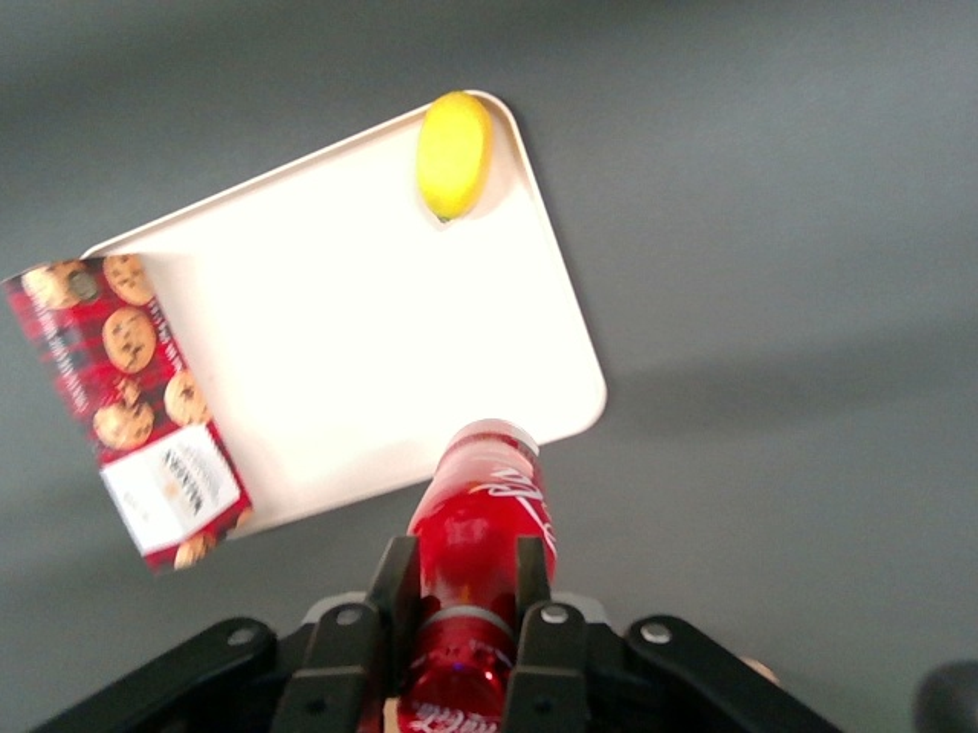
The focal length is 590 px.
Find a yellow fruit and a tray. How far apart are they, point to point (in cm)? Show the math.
Yellow fruit: at (456, 129), depth ≈ 37.0 cm
Tray: at (352, 327), depth ≈ 45.4 cm
Gap in the image plane ≈ 14.7 cm
Depth gap = 45.4 - 37.0 = 8.4 cm
Straight-line distance = sqrt(gap in the image plane^2 + depth gap^2) = sqrt(14.7^2 + 8.4^2) = 16.9 cm
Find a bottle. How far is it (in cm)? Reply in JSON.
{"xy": [483, 503], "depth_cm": 17.8}
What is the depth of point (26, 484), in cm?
51.1
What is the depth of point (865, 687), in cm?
49.3
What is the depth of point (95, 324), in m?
0.385
